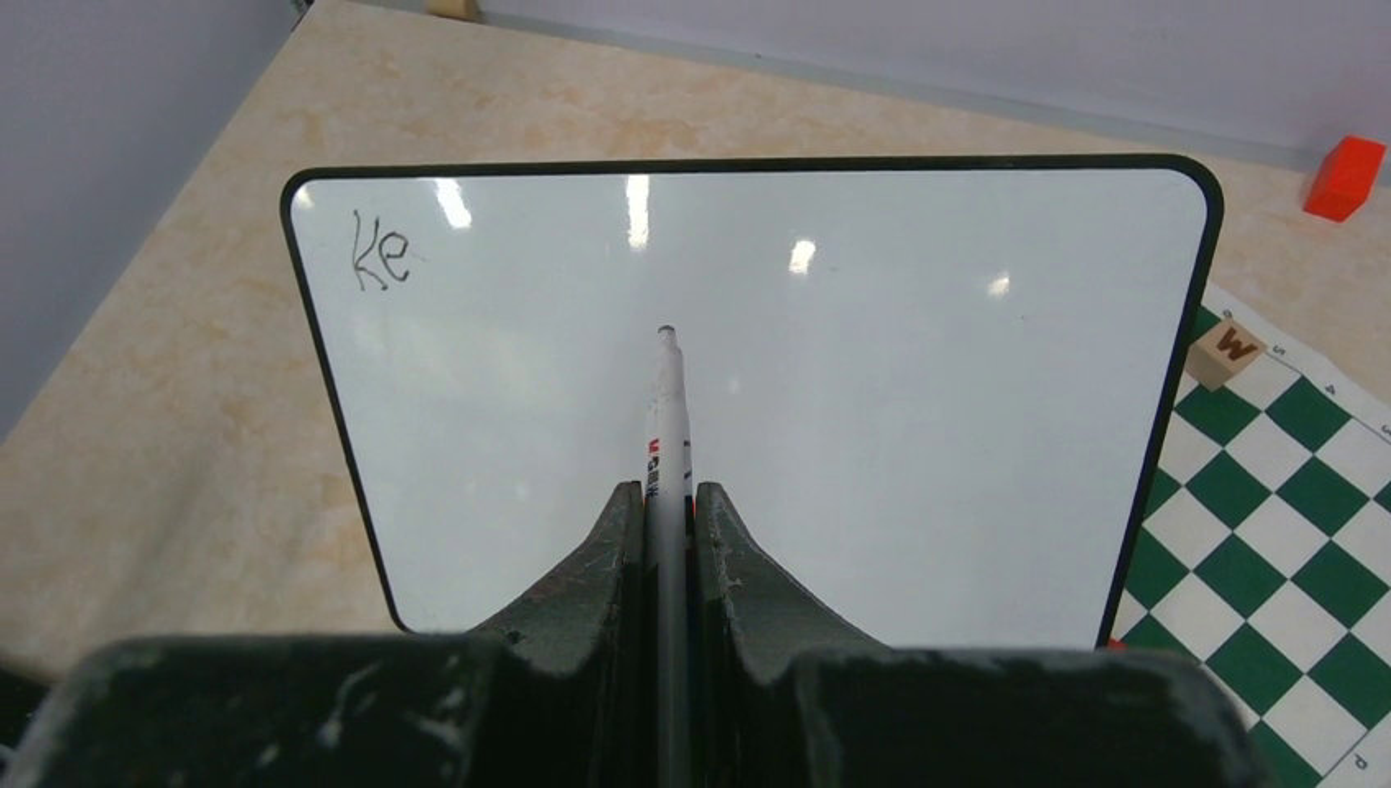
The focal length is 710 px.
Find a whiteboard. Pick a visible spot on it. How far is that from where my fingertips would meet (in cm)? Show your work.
Where the fingertips would meet: pixel (677, 496), depth ≈ 14.9 cm
Whiteboard: pixel (924, 307), depth ≈ 31.0 cm
Forward = object depth − fingertip depth = 31.0 − 14.9 = 16.1 cm
Right of the fingertips ≈ 10.4 cm
Down from the fingertips ≈ -6.0 cm
Straight-line distance = √(forward² + right² + down²) = √(16.1² + 10.4² + (-6.0)²) = 20.1 cm
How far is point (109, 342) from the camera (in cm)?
62.8
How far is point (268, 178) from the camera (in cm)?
67.0
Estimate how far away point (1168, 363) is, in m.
0.300
